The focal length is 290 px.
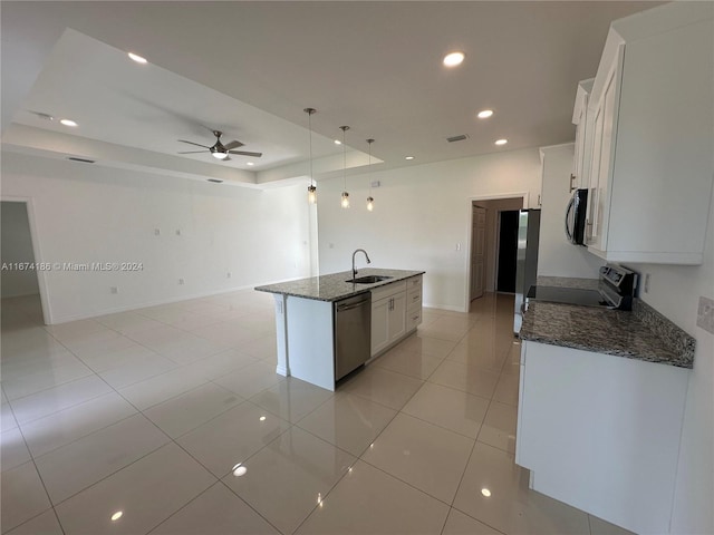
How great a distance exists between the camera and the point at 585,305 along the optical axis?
2.16 meters

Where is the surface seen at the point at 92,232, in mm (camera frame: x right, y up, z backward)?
(-4827, 640, -5254)

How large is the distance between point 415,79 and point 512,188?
3.06m

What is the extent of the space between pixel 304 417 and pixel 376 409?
0.60 metres

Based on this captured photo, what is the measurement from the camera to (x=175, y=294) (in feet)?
21.3

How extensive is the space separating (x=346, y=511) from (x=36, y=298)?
30.7 ft

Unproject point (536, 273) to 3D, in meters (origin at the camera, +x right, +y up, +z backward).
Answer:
(2.35, -0.08, -3.78)

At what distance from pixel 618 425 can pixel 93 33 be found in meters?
3.79

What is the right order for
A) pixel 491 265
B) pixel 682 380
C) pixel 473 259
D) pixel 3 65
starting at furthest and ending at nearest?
pixel 491 265 → pixel 473 259 → pixel 3 65 → pixel 682 380

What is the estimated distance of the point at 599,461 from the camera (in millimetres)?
1463

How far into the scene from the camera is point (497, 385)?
279cm

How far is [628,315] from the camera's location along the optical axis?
191 centimetres

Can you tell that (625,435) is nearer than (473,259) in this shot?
Yes

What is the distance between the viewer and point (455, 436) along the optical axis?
2102mm

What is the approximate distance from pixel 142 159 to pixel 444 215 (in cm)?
553

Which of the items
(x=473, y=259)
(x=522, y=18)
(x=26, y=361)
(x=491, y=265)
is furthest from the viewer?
(x=491, y=265)

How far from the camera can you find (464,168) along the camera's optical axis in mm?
5059

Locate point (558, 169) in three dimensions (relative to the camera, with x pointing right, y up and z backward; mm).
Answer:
(2365, 1146, -3387)

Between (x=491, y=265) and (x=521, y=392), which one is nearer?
(x=521, y=392)

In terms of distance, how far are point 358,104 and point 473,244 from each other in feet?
13.0

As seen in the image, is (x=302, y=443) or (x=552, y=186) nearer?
(x=302, y=443)

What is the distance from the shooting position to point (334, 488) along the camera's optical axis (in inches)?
65.9

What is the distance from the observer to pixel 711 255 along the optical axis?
116cm
